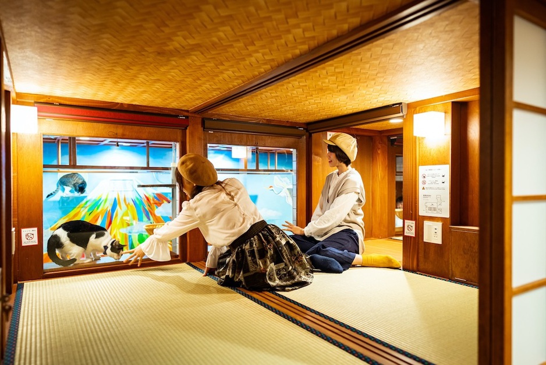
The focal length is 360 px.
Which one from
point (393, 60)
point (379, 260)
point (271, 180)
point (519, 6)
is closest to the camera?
point (519, 6)

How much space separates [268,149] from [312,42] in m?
2.51

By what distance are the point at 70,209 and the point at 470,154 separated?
375cm

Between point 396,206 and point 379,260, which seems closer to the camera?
point 379,260

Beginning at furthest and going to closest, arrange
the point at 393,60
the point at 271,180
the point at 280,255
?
the point at 271,180
the point at 280,255
the point at 393,60

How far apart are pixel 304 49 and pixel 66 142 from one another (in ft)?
7.99

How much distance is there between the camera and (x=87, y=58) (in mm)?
2281

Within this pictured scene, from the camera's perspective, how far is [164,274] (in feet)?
11.1

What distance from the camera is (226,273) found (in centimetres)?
294

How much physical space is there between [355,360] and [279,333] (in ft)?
1.54

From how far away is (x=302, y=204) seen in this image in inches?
189

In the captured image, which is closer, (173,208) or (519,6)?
(519,6)

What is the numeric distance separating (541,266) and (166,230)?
259cm

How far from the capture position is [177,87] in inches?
118

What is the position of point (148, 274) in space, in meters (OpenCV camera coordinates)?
(-1.19, 0.88, 3.41)

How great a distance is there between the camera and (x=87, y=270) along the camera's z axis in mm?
3422

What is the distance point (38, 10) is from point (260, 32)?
3.47ft

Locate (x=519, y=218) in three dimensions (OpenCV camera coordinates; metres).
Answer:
(0.96, 0.14, 1.40)

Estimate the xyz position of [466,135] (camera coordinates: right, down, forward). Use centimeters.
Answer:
(180, -43, 331)

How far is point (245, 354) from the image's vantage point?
1.78 m

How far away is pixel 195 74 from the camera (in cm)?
269

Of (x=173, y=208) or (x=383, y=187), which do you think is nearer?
(x=173, y=208)

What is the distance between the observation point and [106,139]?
3.51 m
